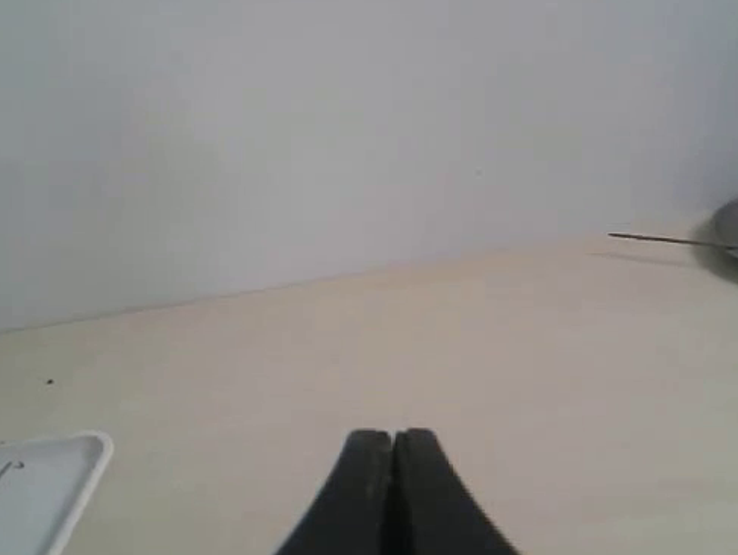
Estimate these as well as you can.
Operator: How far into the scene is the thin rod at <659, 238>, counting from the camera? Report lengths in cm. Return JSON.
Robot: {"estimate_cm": 66.6}
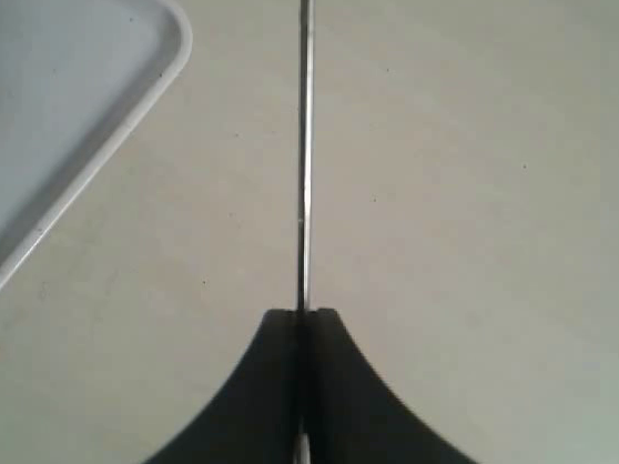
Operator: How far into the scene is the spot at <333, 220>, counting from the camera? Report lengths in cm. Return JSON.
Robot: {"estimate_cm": 31.4}
